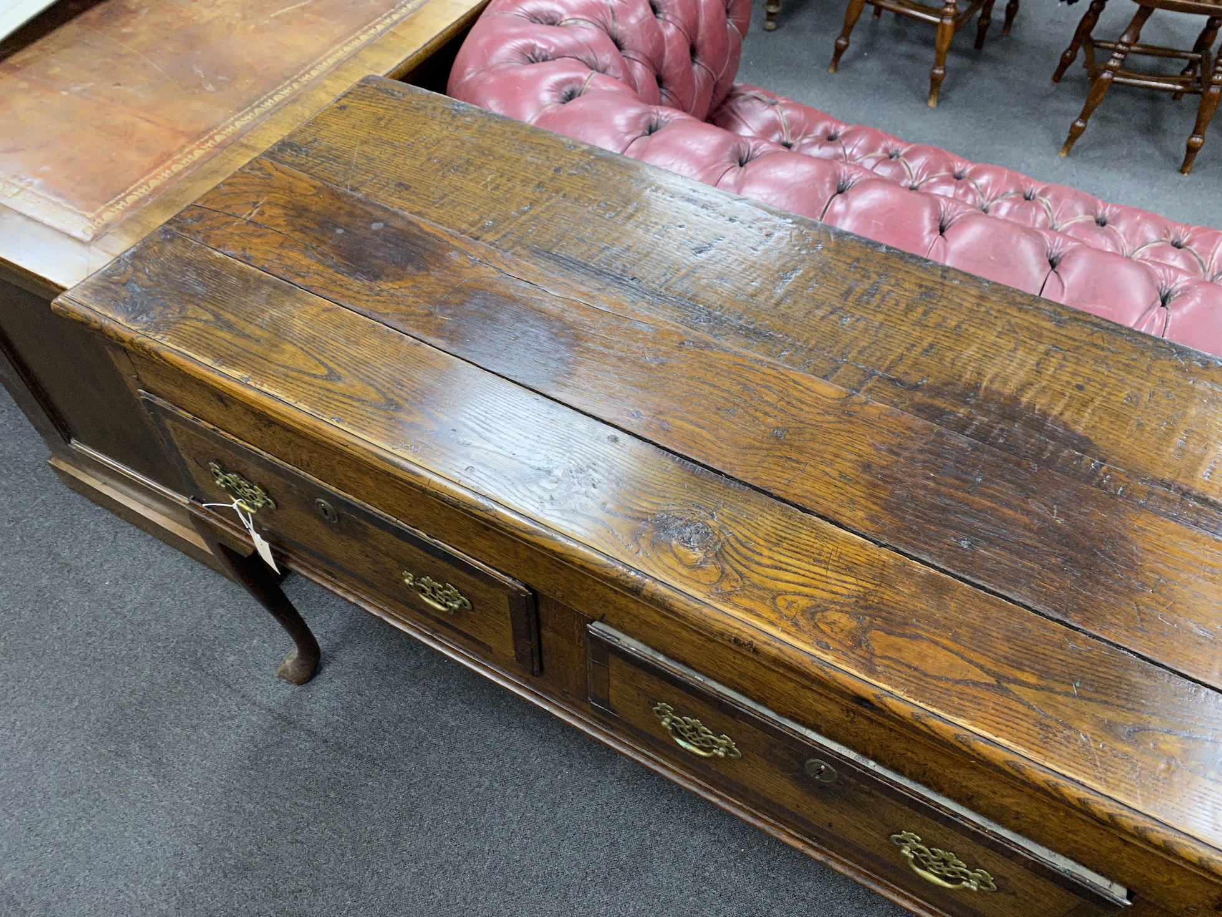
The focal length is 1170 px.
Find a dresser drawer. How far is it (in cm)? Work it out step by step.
Pixel: (357, 542)
Opposite edges: (144, 398), (537, 648)
Apparent size = √((537 - 144)² + (648 - 398)²) = 466 px
Actual size ≈ 45.6 cm
Depth = focal length · actual size / apparent size = 1170 · 45.6 / 466 = 114.5 cm
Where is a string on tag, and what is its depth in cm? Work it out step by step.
Pixel: (250, 531)
Opposite edges: (227, 503), (279, 571)
Apparent size = √((279 - 227)² + (571 - 503)²) = 86 px
Actual size ≈ 9.0 cm
Depth = focal length · actual size / apparent size = 1170 · 9.0 / 86 = 122.4 cm
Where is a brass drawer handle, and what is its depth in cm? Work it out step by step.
Pixel: (941, 866)
Opposite edges: (891, 840), (995, 890)
Apparent size = √((995 - 891)² + (890 - 840)²) = 115 px
Actual size ≈ 9.8 cm
Depth = focal length · actual size / apparent size = 1170 · 9.8 / 115 = 99.7 cm
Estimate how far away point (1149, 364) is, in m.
1.09
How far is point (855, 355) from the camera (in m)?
1.09
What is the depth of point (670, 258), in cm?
116.3
